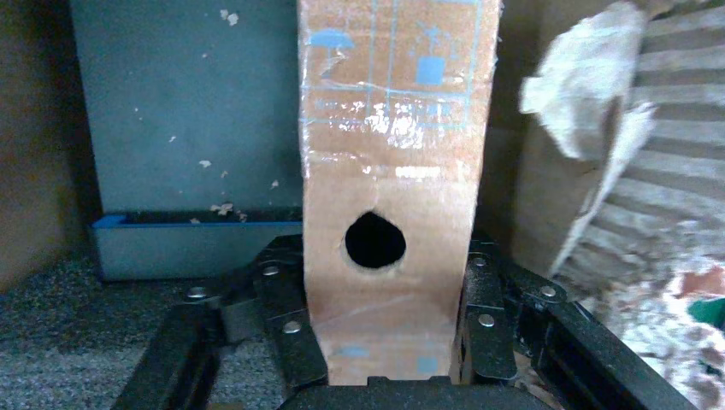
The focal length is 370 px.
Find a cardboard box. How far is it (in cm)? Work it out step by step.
Location: (393, 171)
Edges: (303, 192), (476, 192)
Apparent span = 476 − 303 = 173 px
Actual span ≈ 4.7 cm
Distance from the camera = focal length × actual span / apparent span = 370 × 4.7 / 173 = 10.1 cm
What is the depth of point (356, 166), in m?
0.098
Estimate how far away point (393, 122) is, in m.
0.095
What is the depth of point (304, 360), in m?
0.080
